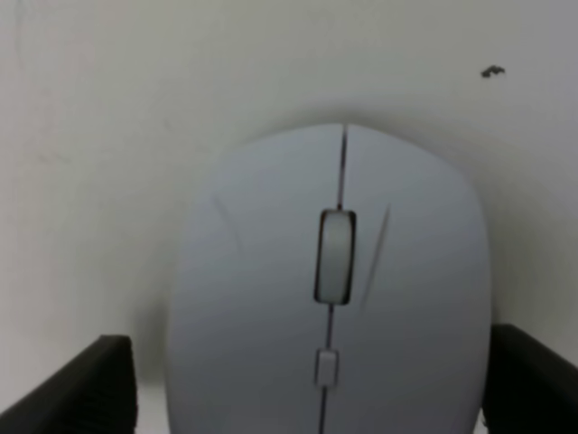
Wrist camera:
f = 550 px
### I need the distance between the fingertips and the small white oval wireless mouse at (330, 289). Measure in inches. A rough figure will do. Tell me briefly.
1 inch.

